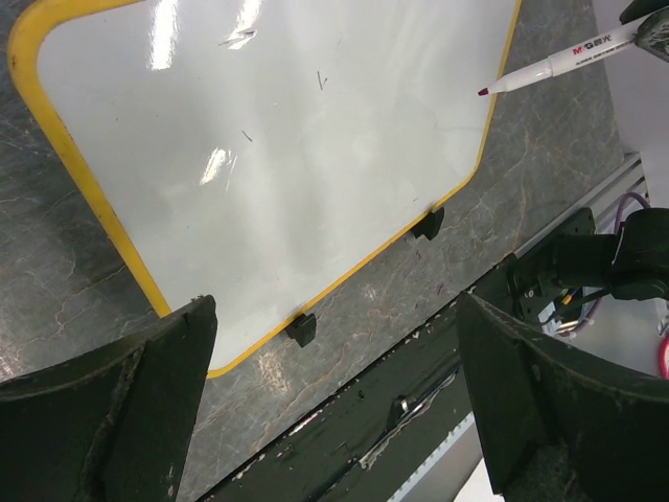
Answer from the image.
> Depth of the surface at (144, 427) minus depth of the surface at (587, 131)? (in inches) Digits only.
-18.7
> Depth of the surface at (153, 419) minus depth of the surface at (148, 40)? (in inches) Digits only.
-1.2
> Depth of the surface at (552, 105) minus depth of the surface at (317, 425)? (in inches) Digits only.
7.7
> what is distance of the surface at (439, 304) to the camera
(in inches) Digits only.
15.8
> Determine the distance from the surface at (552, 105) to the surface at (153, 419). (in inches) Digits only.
22.6
